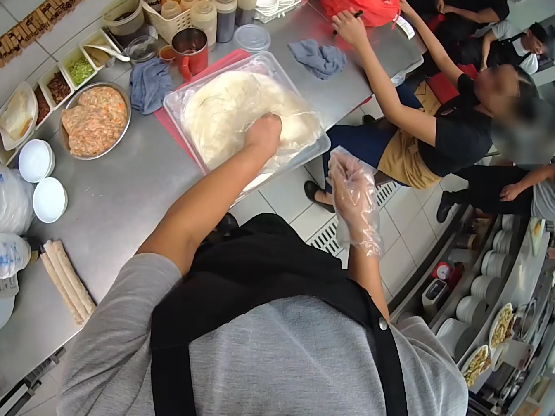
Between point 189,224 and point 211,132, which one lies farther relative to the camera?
point 211,132

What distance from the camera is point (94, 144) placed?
1.445ft

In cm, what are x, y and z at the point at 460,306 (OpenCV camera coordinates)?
(111.8, 57.0, 113.8)

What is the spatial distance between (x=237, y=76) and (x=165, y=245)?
0.451 metres

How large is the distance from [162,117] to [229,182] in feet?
0.977

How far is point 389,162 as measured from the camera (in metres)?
0.998

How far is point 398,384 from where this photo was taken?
6.46 inches

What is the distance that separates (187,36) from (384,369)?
2.175 ft

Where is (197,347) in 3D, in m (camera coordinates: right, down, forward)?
(-0.056, 0.105, 0.163)

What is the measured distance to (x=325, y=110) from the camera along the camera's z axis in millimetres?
649

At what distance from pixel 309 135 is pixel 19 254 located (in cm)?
73.8

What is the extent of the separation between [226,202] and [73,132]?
0.376 m

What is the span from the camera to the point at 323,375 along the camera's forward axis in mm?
160

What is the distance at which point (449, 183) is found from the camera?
5.860ft

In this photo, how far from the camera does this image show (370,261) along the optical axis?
1.296 ft

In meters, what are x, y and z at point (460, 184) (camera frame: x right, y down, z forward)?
(1.579, -0.189, 1.742)

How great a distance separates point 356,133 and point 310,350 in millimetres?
1629

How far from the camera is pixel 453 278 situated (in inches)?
51.60

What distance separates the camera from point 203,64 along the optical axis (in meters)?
0.538
